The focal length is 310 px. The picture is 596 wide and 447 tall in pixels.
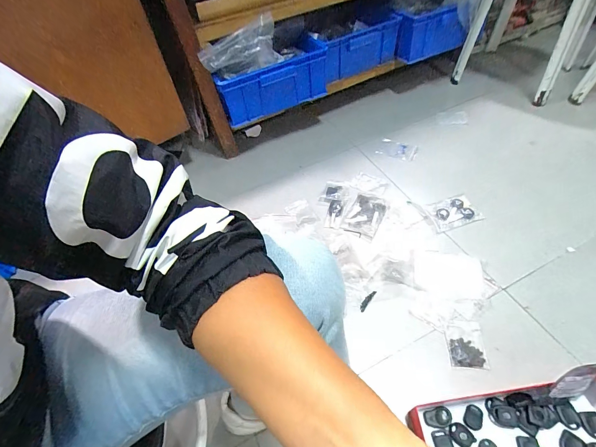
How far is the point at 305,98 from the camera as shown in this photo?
1.019 m

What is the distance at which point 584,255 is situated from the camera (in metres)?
0.724

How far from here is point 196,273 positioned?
0.199m

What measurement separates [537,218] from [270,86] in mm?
796

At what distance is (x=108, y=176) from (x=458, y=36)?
4.177ft

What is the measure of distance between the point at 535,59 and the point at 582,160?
1.369ft

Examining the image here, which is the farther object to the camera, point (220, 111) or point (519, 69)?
point (519, 69)

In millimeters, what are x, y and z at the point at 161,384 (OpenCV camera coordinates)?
(-122, 144, 280)

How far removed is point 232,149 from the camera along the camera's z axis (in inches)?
41.10

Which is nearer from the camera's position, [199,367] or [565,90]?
[199,367]

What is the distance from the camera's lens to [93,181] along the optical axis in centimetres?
16.7

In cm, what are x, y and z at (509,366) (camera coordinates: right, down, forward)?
(40.1, 27.0, 59.0)

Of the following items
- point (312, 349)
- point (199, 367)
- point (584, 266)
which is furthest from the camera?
point (584, 266)

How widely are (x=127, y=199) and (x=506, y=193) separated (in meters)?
0.946

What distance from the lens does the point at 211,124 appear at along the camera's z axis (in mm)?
954

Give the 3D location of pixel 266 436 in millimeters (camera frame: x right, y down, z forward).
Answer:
(-56, 385, 564)

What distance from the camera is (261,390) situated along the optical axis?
173 millimetres

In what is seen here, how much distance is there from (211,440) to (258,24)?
35.95 inches

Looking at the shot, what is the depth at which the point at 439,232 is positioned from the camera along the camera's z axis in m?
0.792

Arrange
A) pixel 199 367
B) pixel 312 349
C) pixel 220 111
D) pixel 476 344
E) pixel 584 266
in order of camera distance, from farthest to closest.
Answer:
pixel 220 111, pixel 584 266, pixel 476 344, pixel 199 367, pixel 312 349

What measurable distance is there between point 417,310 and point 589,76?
977 millimetres

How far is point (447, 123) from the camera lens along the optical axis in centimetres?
100.7

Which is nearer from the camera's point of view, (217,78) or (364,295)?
(364,295)
